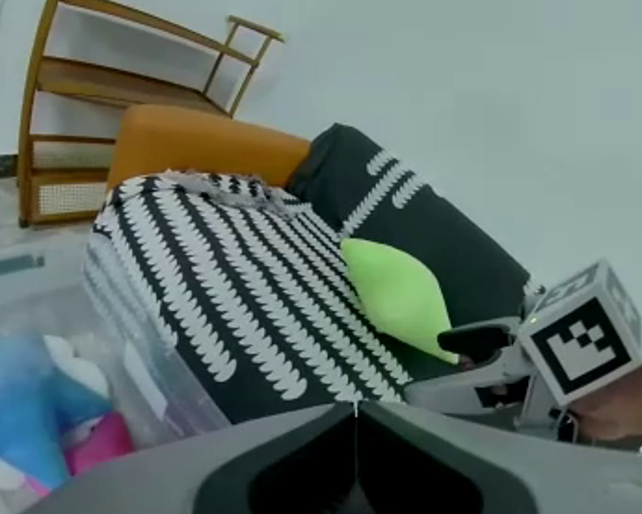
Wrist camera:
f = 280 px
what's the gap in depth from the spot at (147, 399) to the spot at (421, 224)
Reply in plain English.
Relative to the spot at (147, 399), the spot at (421, 224) is further back by 11.4 in.
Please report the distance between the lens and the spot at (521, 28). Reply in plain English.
The spot at (521, 28) lies at roughly 23.3 in from the camera.
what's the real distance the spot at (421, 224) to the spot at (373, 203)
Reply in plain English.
The Euclidean distance from the spot at (421, 224) to the spot at (373, 203) measures 6.4 in.
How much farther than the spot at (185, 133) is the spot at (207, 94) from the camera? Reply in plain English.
The spot at (207, 94) is farther from the camera than the spot at (185, 133) by 23.1 in.
